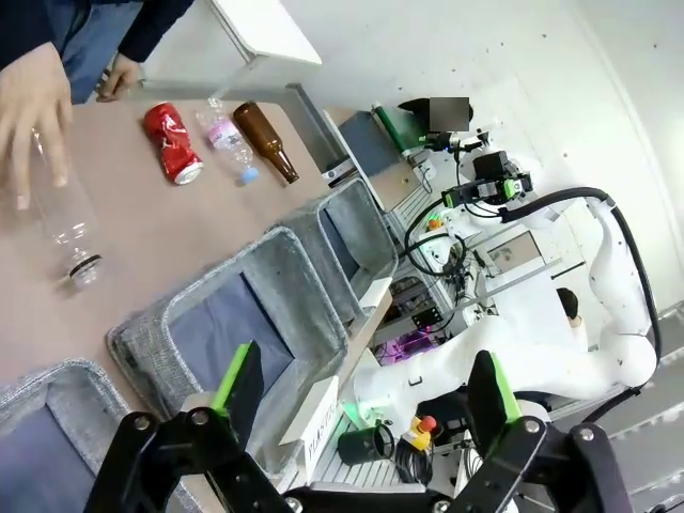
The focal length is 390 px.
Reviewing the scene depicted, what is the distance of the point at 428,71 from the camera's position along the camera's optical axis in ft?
11.680

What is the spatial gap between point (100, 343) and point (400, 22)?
12.830 feet

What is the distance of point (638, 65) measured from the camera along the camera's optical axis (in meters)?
2.440

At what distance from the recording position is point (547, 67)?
3.098 metres

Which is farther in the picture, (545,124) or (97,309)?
(545,124)

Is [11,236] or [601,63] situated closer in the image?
[11,236]

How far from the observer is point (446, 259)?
2015 millimetres

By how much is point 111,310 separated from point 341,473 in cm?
60.7

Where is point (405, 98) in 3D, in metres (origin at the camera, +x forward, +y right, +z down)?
(3.740, 0.659, -1.690)

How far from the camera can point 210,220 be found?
0.586 meters

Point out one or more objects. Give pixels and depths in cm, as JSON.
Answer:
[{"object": "basket", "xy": [353, 219], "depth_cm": 89.8}, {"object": "red can", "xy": [172, 157], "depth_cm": 52.8}]

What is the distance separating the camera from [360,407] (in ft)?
2.875

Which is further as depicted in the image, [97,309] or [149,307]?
[149,307]

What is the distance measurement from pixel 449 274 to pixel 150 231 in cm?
174.0

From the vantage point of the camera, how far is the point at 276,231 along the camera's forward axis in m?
0.522

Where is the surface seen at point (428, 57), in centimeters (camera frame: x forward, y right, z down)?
(350.5, 87.6, -208.6)

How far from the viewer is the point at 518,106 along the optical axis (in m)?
3.338

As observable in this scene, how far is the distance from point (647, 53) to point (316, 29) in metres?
3.038
